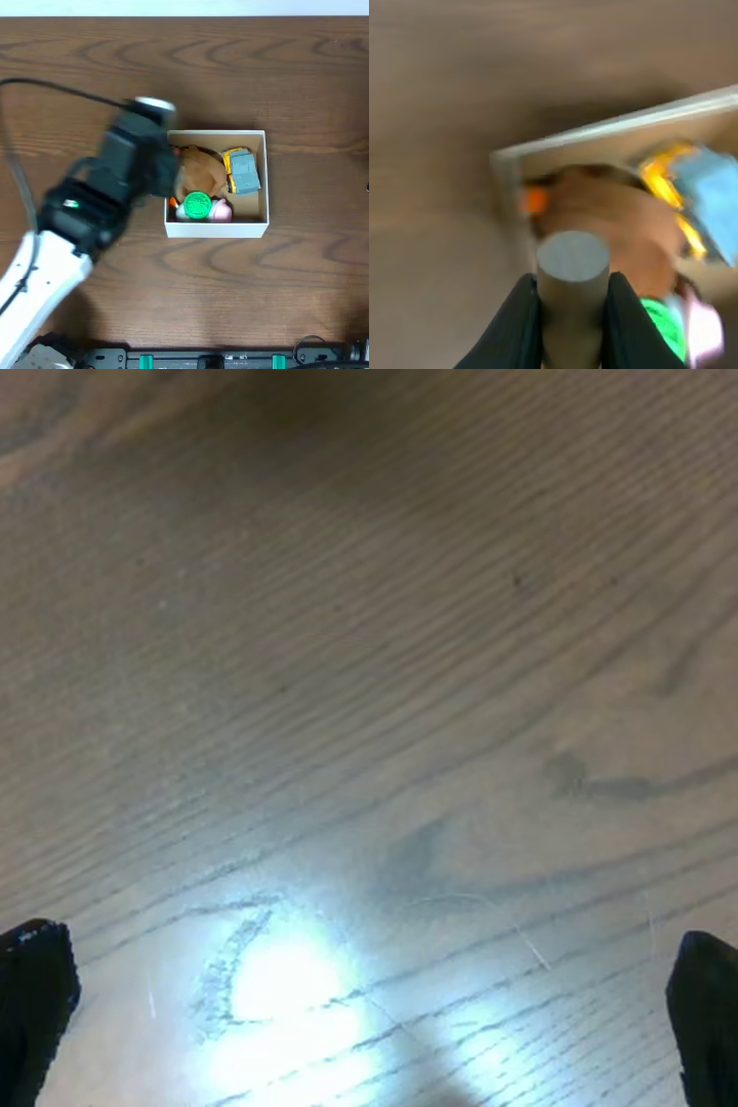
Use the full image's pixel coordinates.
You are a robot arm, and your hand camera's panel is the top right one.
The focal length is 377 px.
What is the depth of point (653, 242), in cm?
24.3
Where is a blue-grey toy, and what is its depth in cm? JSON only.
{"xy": [723, 202], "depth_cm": 26.9}
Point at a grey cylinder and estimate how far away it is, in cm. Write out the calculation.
Location: (571, 267)
Opposite edges: (540, 299), (604, 299)
Size in pixels = 604 - 540 = 64 px
True size ~ 1.3 cm
Depth = focal length * true size / size in pixels = 377 * 1.3 / 64 = 7.7 cm
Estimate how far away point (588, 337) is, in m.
0.079
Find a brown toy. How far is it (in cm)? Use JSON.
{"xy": [613, 218], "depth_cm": 24.3}
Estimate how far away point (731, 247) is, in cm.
26.4
